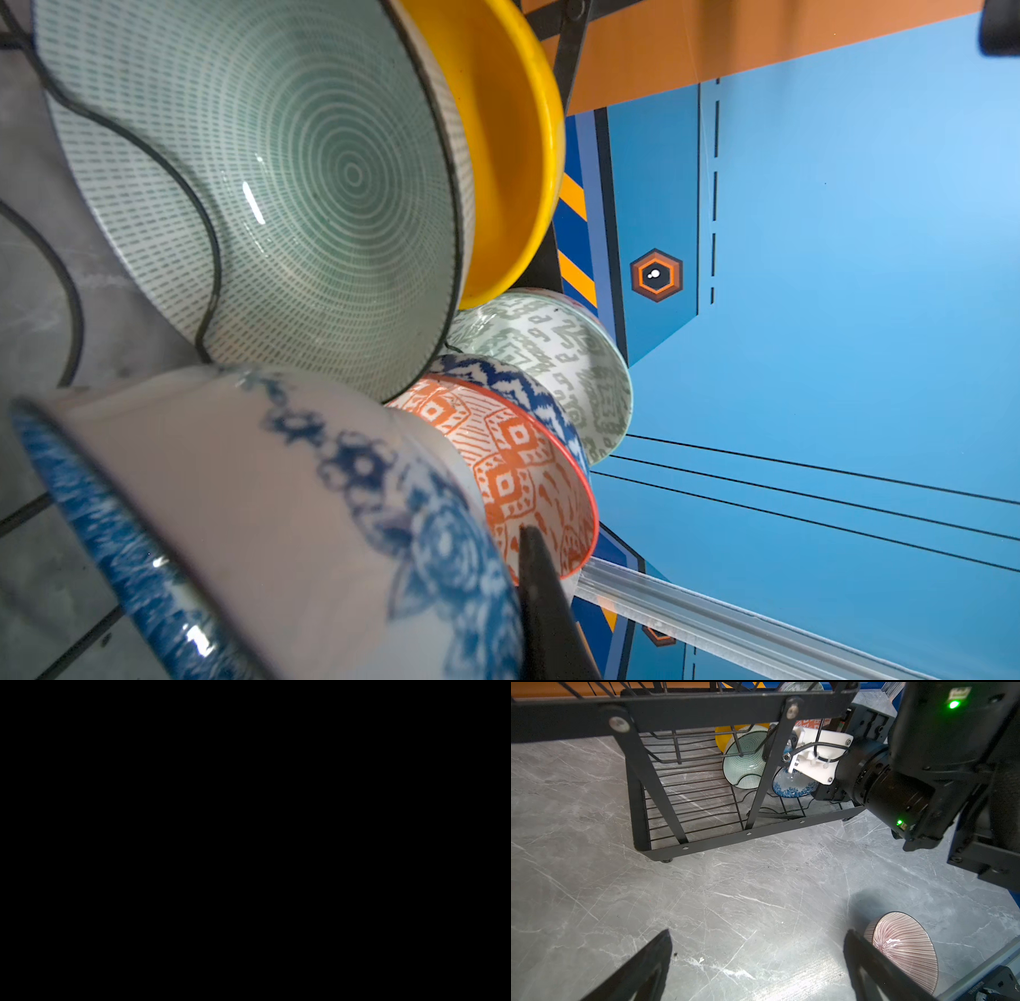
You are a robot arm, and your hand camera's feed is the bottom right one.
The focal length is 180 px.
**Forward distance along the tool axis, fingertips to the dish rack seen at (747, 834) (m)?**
0.195 meters.

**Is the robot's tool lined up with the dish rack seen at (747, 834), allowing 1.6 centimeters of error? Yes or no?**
No.

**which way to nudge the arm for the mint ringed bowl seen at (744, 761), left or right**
Left.

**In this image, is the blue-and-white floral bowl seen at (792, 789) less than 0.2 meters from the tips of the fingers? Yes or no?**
No.

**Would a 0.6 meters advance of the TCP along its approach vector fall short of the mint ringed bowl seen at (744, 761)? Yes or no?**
No.

